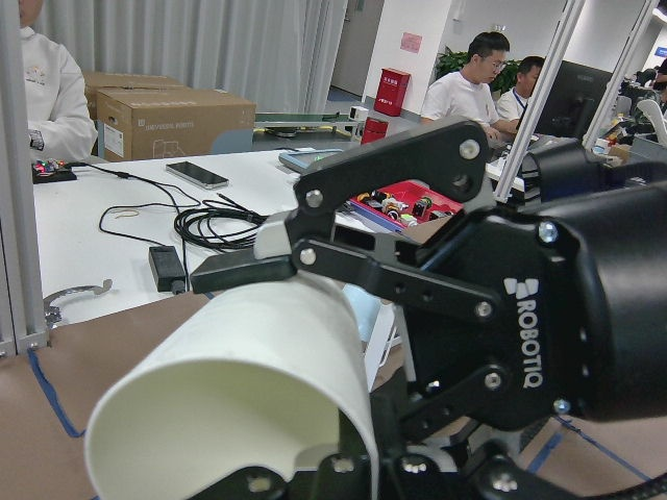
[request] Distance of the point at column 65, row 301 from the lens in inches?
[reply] 29.0
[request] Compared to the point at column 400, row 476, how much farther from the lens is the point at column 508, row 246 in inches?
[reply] 1.5
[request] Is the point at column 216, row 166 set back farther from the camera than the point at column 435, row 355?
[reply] yes
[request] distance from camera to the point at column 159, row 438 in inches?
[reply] 6.0
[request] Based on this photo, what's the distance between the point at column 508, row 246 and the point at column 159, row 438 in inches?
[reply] 4.9
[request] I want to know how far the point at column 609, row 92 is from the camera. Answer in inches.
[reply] 65.0
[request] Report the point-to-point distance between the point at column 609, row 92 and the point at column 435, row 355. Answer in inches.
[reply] 72.3
